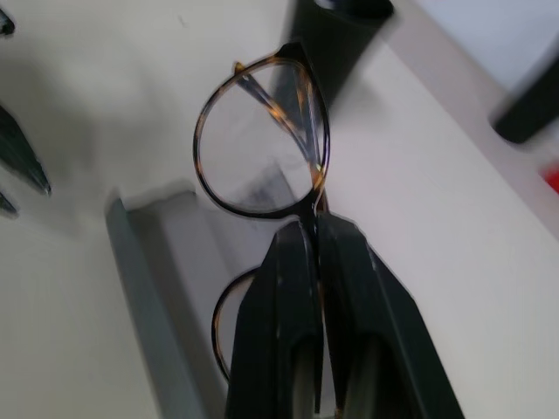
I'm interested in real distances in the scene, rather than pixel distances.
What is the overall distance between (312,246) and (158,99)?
24.9 cm

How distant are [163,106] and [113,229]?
122 millimetres

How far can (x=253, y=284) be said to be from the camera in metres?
0.071

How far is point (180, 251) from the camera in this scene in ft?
0.689

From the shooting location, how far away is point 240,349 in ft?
0.197

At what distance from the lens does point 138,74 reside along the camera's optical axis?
292 mm

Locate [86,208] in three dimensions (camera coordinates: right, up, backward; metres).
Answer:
(-0.118, 0.000, -0.212)

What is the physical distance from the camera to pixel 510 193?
0.385 m

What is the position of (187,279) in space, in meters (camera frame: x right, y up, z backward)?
(-0.052, -0.042, -0.201)

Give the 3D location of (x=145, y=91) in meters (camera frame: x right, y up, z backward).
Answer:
(-0.108, 0.098, -0.284)

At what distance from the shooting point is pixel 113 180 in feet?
0.751

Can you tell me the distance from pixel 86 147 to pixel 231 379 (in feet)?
0.757

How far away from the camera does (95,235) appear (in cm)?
20.4

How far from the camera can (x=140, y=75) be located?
0.292 meters

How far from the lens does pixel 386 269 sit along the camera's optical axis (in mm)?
73
